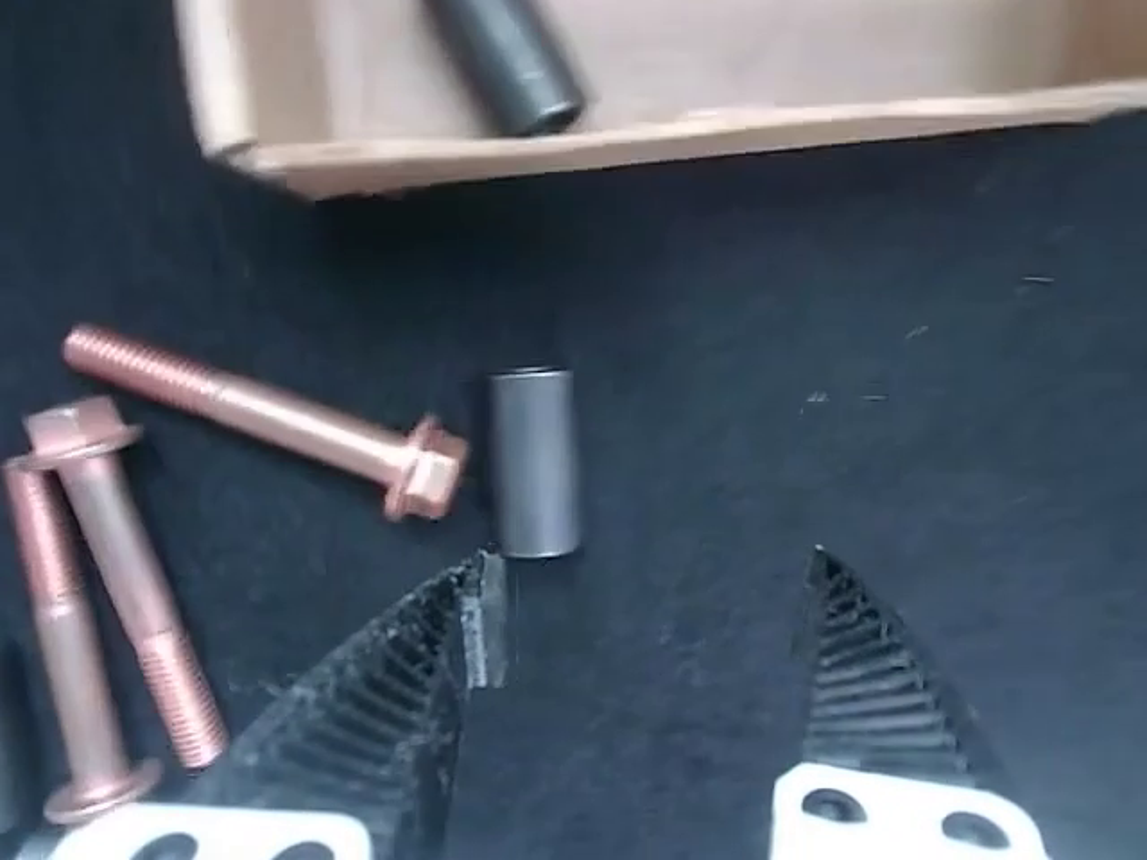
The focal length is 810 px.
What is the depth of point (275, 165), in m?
0.108
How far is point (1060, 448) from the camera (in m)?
0.161
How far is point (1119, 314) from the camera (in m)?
0.156
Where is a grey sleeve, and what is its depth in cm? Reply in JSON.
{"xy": [533, 461], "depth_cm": 15.2}
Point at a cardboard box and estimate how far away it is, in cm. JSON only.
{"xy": [628, 142], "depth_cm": 11.1}
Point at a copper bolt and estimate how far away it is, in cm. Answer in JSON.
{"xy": [269, 416], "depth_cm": 15.2}
